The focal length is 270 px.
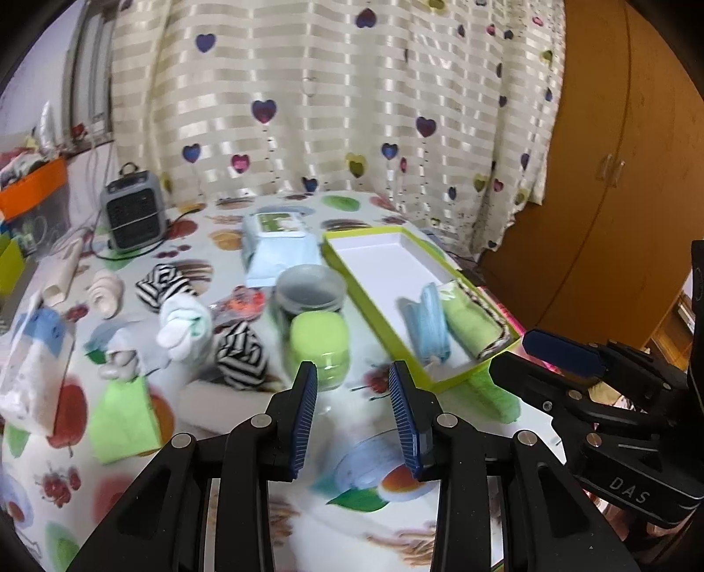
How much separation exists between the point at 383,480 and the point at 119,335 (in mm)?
264

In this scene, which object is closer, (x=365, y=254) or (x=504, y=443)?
(x=504, y=443)

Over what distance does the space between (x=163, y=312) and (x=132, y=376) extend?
2.86 inches

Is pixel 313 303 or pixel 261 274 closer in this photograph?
pixel 313 303

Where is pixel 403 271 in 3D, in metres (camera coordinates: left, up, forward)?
(-0.079, 0.043, 0.410)

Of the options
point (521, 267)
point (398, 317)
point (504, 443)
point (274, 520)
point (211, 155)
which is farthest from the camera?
point (521, 267)

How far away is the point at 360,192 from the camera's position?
66.8 centimetres

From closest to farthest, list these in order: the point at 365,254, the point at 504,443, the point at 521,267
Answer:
the point at 504,443 → the point at 365,254 → the point at 521,267

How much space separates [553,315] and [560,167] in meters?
0.550

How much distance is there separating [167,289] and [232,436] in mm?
275

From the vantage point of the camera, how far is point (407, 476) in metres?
0.184

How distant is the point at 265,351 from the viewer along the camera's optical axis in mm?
264

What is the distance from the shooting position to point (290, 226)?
33.6 centimetres

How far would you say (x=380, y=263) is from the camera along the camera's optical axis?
1.364 ft

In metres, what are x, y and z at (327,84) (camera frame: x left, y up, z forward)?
(0.056, 0.501, 0.488)

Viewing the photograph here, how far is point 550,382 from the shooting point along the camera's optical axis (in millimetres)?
94

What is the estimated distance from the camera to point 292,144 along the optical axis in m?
0.581

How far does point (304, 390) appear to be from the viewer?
9.6 cm

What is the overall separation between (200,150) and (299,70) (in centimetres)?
28.7

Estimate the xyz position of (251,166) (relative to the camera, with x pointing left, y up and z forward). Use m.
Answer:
(0.242, 0.320, 0.566)

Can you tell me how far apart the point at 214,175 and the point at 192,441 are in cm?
63.0

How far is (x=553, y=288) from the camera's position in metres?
0.803

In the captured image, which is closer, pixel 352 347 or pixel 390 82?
pixel 352 347
